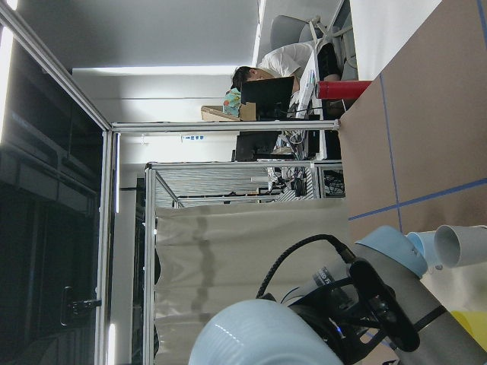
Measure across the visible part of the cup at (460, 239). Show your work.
Physical span ≈ 6.8 cm
Opposite edges: (460, 226), (460, 265)
Span in pixels = 265 - 226 = 39 px
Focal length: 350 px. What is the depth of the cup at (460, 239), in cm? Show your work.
Depth = focal length * physical span / span in pixels = 350 * 6.8 / 39 = 61.0 cm
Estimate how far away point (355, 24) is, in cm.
146.6
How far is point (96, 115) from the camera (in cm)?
121.7
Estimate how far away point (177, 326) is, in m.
1.797
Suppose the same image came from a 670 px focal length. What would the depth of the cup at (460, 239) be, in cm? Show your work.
Depth = focal length * physical span / span in pixels = 670 * 6.8 / 39 = 116.8 cm
